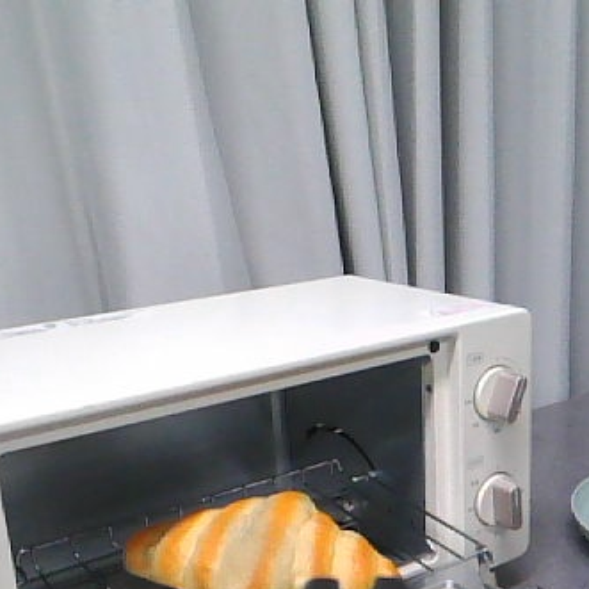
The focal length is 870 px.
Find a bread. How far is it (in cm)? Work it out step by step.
Pixel: (250, 556)
Endpoints: (125, 559), (372, 547)
Span in the image = √((372 - 125)² + (559 - 547)²) = 247 px
Physical span ≈ 14.1 cm
Depth = focal length × physical span / span in the image = 870 × 14.1 / 247 = 49.7 cm
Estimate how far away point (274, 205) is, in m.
0.79
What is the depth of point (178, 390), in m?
0.43
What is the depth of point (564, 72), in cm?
91.4
